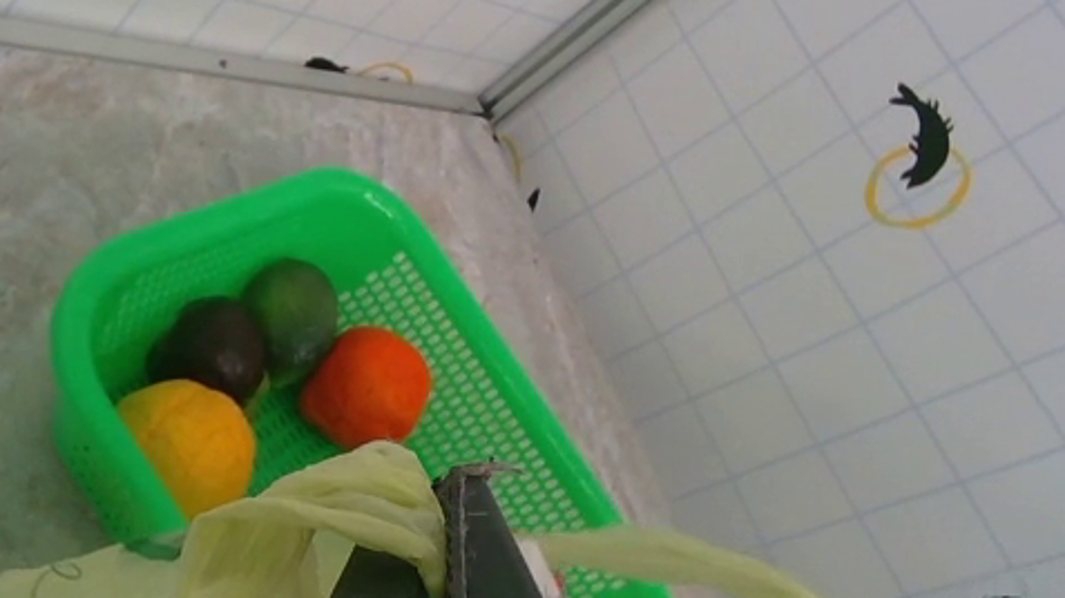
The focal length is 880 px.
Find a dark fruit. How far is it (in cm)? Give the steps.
Position in the image: (215, 342)
Edges: (166, 334), (266, 358)
Size in pixels = √((266 - 166)² + (358 - 334)²) = 103 px
Actual size ≈ 5.3 cm
Distance = focal length · actual size / size in pixels = 880 · 5.3 / 103 = 45.3 cm
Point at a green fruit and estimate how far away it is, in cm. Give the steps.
Position in the image: (293, 309)
Edges: (276, 262), (316, 367)
Size in pixels = √((316 - 276)² + (367 - 262)²) = 112 px
Actual size ≈ 6.5 cm
Distance = focal length · actual size / size in pixels = 880 · 6.5 / 112 = 51.1 cm
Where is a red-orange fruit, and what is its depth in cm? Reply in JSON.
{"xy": [367, 387], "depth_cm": 49.3}
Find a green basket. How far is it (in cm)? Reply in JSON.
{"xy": [90, 324], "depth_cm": 36.7}
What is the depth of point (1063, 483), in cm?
65.0
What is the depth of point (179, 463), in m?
0.388
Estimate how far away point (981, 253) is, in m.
0.684
